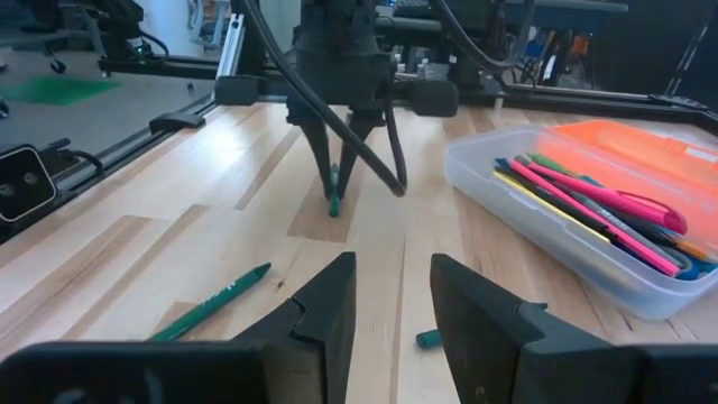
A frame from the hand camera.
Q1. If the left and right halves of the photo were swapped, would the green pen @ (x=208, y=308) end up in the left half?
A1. no

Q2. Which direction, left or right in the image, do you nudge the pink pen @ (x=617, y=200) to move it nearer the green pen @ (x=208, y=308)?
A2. left

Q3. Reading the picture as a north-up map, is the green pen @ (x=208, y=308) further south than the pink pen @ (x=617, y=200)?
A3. yes

